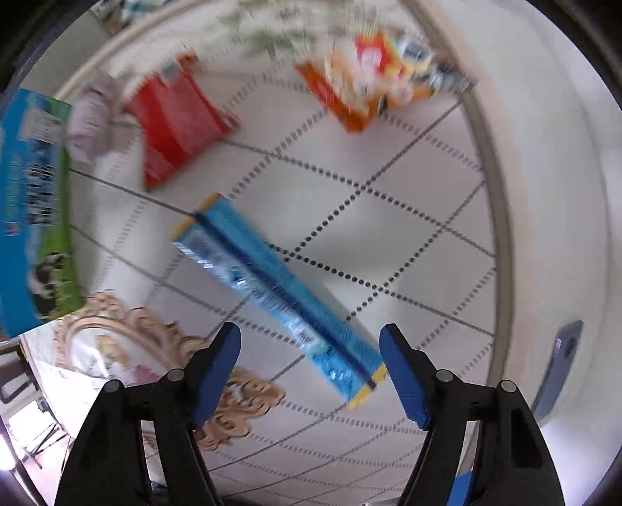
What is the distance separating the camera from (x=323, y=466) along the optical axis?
0.608ft

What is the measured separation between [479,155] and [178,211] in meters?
0.236

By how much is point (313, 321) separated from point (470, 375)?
15.8cm

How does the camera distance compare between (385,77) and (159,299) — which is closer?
(385,77)

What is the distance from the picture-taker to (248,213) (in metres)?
0.154

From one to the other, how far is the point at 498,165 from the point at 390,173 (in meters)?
0.102

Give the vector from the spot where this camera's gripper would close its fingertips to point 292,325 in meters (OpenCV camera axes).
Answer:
(-0.011, 0.001, 0.012)

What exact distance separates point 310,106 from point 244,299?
0.470ft

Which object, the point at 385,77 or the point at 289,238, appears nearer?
the point at 385,77

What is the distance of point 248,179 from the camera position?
0.151 m

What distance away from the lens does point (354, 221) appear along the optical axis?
15.1 cm

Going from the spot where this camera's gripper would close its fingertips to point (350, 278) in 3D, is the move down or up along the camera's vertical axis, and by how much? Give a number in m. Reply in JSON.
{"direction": "up", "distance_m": 0.027}

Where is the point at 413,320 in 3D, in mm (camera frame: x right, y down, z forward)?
(75, 40, 158)

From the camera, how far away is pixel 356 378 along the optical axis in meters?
0.143

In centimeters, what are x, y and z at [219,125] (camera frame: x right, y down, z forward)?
(-6.4, -9.9, 14.2)

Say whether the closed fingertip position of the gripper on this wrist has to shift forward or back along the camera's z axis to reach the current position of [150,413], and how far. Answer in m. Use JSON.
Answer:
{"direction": "back", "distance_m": 0.076}

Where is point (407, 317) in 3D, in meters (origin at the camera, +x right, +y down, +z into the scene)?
(0.070, 0.037, 0.158)

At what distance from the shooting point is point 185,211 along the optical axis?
15.6cm

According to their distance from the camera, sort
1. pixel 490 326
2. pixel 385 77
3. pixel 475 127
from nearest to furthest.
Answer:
1. pixel 385 77
2. pixel 475 127
3. pixel 490 326

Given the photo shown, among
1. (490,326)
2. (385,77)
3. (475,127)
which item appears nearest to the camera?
(385,77)

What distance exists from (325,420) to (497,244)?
20.4cm

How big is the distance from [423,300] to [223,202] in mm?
152

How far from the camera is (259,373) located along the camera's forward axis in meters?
0.170

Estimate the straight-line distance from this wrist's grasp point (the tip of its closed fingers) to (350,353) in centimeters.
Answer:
3.6

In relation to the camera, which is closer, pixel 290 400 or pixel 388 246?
pixel 388 246

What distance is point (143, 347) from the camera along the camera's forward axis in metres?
0.176

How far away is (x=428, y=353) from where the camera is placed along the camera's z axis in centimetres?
16.0
